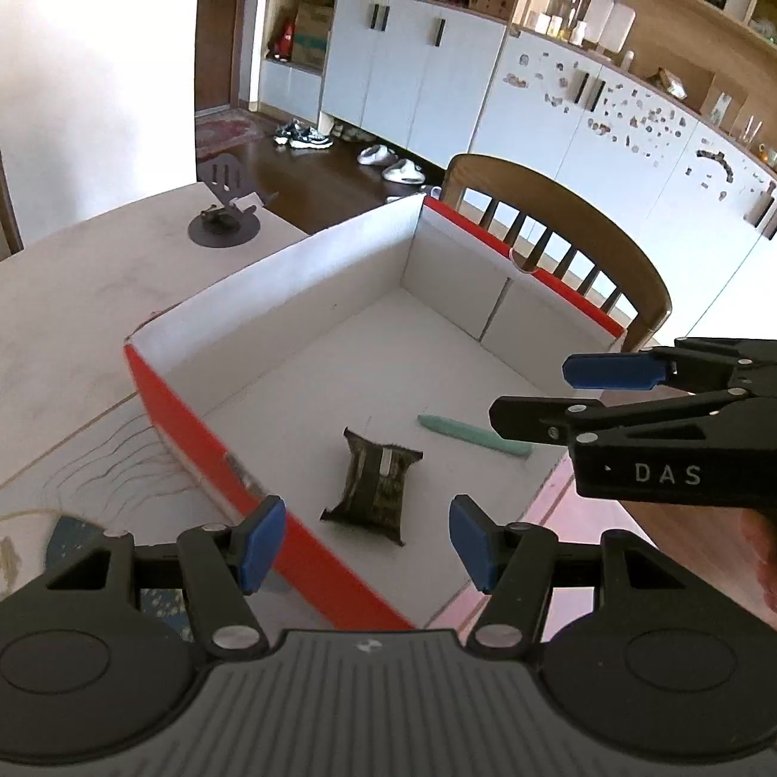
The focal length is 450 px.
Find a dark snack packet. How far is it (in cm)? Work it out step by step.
Position in the image: (370, 502)
Edge pixels: (363, 527), (385, 445)
Size in the image = √((385 - 363)² + (527 - 445)²) = 85 px
Physical size ≈ 5.6 cm
Distance = focal length · physical size / size in the image = 450 · 5.6 / 85 = 29.6 cm
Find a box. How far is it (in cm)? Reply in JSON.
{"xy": [397, 314], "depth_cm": 41.6}
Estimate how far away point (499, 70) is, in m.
1.402
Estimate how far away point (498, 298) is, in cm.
36.9
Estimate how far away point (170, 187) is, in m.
1.126
